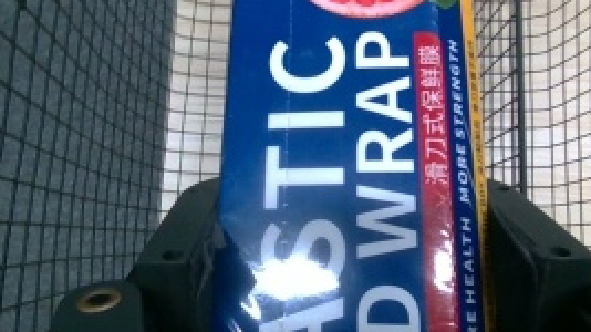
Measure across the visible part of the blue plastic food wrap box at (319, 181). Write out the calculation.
True span ~ 4.8 cm
Endpoints: (220, 181), (483, 181)
Apparent span = 483 - 220 = 263 px
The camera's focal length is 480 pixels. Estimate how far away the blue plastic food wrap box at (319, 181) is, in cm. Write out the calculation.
Depth = focal length * true span / apparent span = 480 * 4.8 / 263 = 8.8 cm
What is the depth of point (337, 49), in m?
0.094
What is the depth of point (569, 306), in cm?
7.2
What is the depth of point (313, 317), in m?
0.081
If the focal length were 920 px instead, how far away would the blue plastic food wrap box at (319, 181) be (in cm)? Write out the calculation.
Depth = focal length * true span / apparent span = 920 * 4.8 / 263 = 16.8 cm
